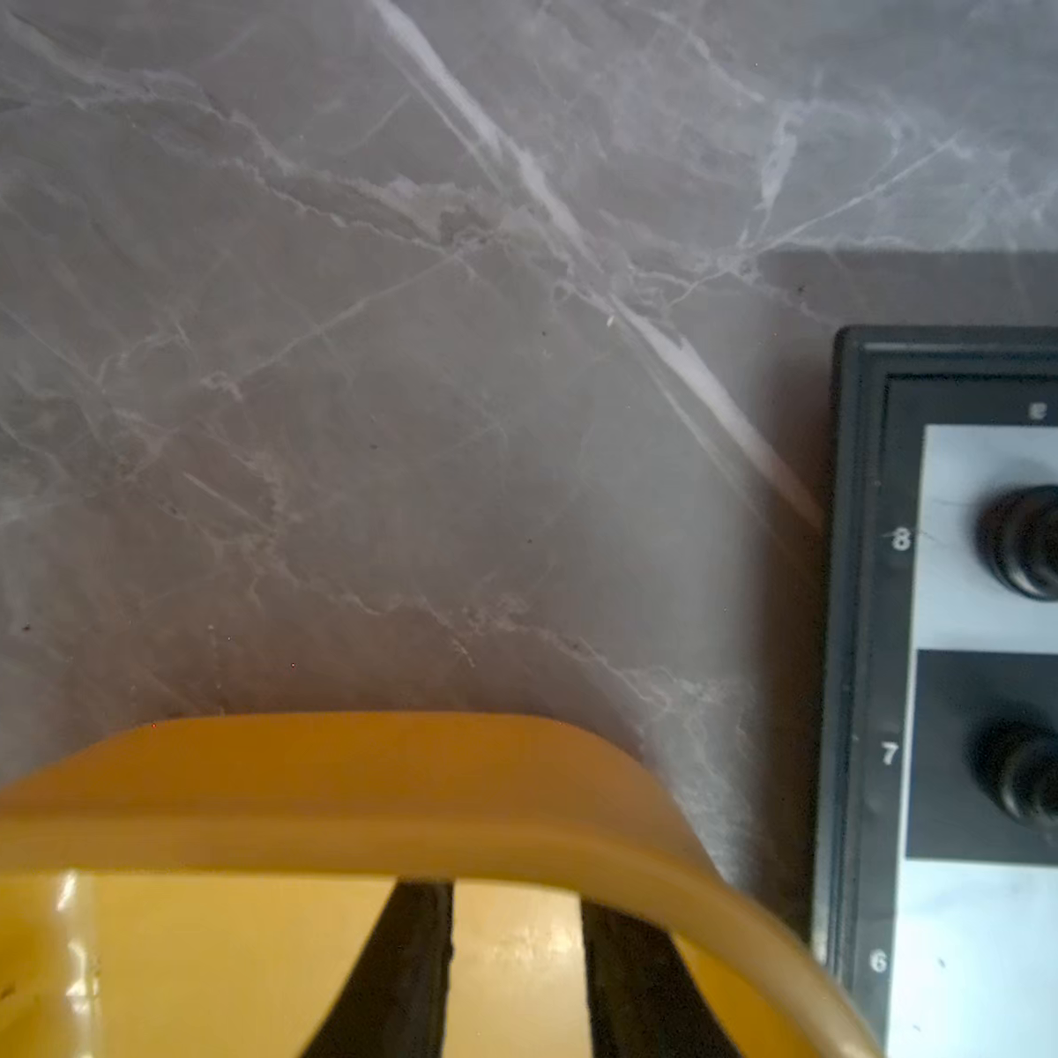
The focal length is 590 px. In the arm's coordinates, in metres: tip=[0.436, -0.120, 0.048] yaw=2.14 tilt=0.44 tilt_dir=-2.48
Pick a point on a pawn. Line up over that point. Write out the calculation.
Pawn: at (1035, 769)
Where the gripper would land: (521, 767)
Offset right in the image ≈ 0.085 m
Offset up in the image ≈ 0.012 m
Image right, in the arm's axes = (cos(yaw), sin(yaw)) = (cos(2.14), sin(2.14)) = (-0.539, 0.842)
Image up, in the arm's axes = (-sin(yaw), cos(yaw)) = (-0.842, -0.539)
Move = offset right · image right + offset up · image up = 0.085 · (-0.539, 0.842) + 0.012 · (-0.842, -0.539) = (-0.056, 0.065) m
Goal = tip + move = (0.436, -0.120) + (-0.056, 0.065) = (0.380, -0.055) m
Length of the move = √((-0.056)² + 0.065²) = 0.086 m
Already lined up (within 0.02 m)? 0.086 ≥ 0.02, so no
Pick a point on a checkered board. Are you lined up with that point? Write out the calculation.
Checkered board: at (994, 945)
Where the gripper would land: (521, 767)
Offset right in the image ≈ 0.084 m
Offset up in the image ≈ -0.021 m
Image right, in the arm's axes = (cos(yaw), sin(yaw)) = (cos(2.14), sin(2.14)) = (-0.539, 0.842)
Image up, in the arm's axes = (-sin(yaw), cos(yaw)) = (-0.842, -0.539)
Move = offset right · image right + offset up · image up = 0.084 · (-0.539, 0.842) + (-0.021) · (-0.842, -0.539) = (-0.028, 0.082) m
Goal = tip + move = (0.436, -0.120) + (-0.028, 0.082) = (0.408, -0.038) m
Length of the move = √((-0.028)² + 0.082²) = 0.087 m
Lined up (within 0.02 m)? 0.087 ≥ 0.02, so no
